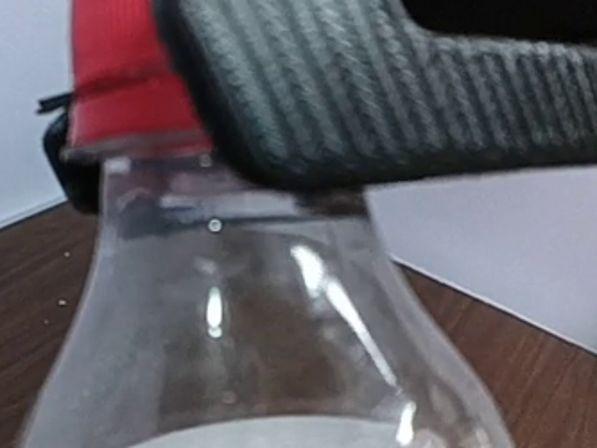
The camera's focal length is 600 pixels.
Question: distance from camera to point (x=207, y=246)?
Answer: 5.3cm

Question: camera distance: point (x=13, y=237) less than point (x=287, y=171)?
Answer: No

Question: camera to point (x=429, y=237) distance pls
Answer: 74.4cm

